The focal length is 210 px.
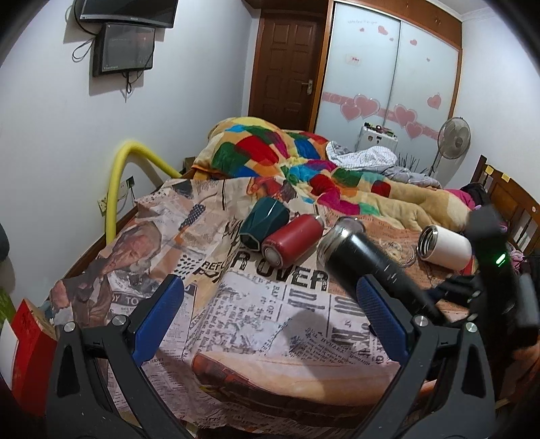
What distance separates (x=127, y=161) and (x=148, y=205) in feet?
2.641

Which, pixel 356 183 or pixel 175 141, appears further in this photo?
pixel 175 141

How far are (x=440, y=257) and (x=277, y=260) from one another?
0.358 m

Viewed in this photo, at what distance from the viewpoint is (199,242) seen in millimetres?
513

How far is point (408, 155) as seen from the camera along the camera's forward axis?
185.3 cm

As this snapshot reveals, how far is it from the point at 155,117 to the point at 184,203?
971 millimetres

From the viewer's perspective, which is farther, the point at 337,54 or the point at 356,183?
the point at 337,54

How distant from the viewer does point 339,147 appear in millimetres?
1065

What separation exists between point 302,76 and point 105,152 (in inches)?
95.22

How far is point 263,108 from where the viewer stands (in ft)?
8.578

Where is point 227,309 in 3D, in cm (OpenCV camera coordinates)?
(-6.2, 13.4, 28.0)

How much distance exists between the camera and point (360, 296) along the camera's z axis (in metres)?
0.106

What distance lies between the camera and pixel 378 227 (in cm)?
57.9

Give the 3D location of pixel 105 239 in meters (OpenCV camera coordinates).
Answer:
(-0.992, 0.130, 0.961)

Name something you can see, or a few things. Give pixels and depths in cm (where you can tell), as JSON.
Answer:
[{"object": "red box", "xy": [27, 341]}, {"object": "white flask", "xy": [446, 248], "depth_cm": 32.0}, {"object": "black flask", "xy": [368, 263], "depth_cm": 17.6}, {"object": "green cup", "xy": [263, 221], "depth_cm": 35.6}, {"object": "newsprint-patterned cover", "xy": [277, 304], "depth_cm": 29.4}, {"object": "red flask", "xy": [292, 238], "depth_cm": 33.6}]

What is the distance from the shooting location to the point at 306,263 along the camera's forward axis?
36.5cm

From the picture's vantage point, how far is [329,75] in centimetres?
168.4
